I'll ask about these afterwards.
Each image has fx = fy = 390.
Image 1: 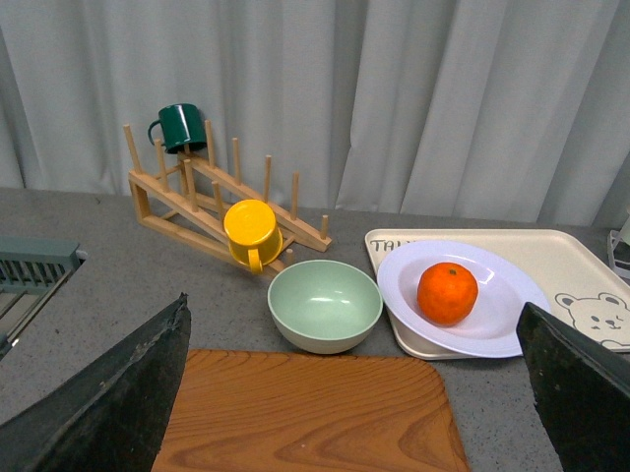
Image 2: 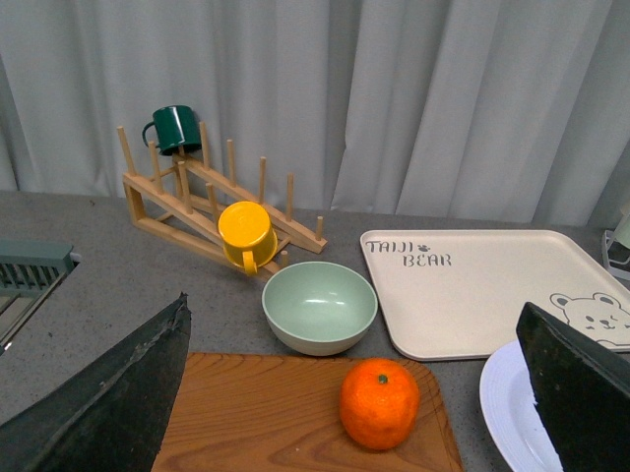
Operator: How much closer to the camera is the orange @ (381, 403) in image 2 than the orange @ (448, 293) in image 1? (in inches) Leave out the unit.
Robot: 5.5
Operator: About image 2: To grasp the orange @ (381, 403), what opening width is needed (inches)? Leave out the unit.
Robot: 2.7
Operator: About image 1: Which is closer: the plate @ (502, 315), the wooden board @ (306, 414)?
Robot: wooden board
